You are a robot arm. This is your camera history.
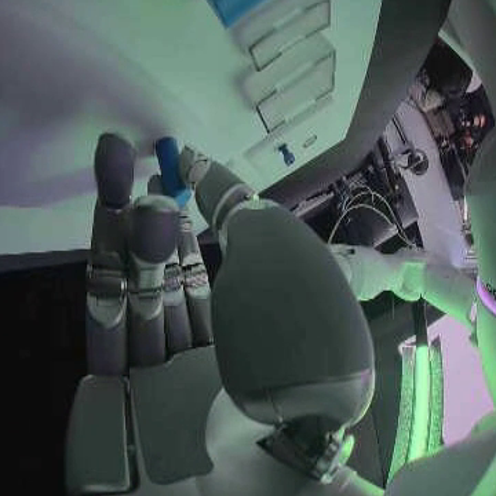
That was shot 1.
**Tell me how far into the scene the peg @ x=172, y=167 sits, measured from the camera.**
106 mm.

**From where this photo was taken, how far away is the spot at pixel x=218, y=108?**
120 mm.

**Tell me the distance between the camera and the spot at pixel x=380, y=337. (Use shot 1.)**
1981 mm.

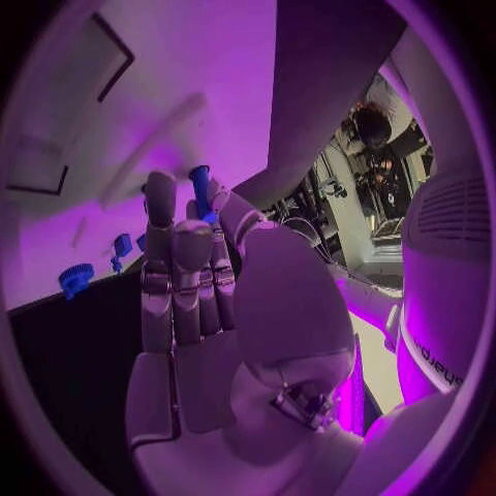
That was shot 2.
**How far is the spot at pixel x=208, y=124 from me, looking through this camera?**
85 mm.

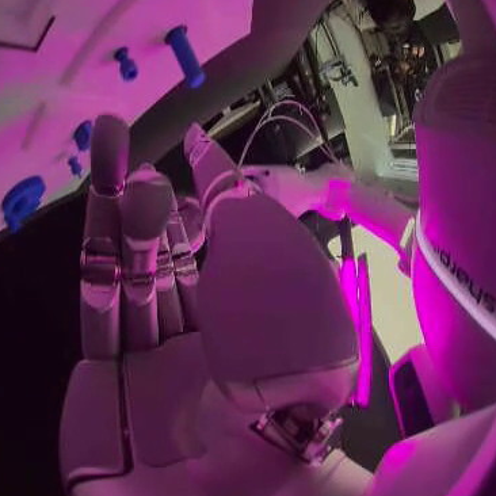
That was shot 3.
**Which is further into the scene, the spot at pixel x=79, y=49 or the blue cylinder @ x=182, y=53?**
The blue cylinder @ x=182, y=53.

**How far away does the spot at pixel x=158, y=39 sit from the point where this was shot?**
92 mm.

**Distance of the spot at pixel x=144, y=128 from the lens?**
261 mm.

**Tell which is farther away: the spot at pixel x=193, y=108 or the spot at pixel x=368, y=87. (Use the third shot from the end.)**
The spot at pixel x=368, y=87.

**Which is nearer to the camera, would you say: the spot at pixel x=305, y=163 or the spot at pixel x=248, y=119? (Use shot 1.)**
The spot at pixel x=248, y=119.

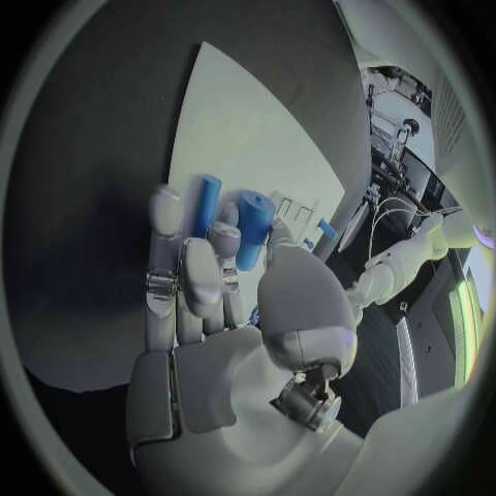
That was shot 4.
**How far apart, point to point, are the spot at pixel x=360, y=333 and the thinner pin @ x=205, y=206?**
1853 mm.

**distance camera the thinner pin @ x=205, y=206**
91 mm.

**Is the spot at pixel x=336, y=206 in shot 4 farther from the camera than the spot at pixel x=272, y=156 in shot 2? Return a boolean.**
True

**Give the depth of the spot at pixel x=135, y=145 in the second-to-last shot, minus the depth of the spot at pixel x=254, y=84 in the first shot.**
213 mm.

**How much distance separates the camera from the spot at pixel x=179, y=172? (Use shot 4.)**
83 mm.

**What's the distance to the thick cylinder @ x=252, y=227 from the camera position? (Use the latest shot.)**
116 mm.

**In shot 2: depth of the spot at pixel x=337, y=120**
151 mm.

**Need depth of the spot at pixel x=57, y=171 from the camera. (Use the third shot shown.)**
136 mm.

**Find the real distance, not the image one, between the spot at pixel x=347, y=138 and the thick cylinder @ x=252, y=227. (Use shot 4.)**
239 mm.

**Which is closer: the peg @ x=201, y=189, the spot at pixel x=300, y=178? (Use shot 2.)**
The peg @ x=201, y=189.

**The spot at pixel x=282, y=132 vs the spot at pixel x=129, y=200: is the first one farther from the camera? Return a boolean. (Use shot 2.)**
True

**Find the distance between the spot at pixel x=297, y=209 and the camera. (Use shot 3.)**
434 mm.

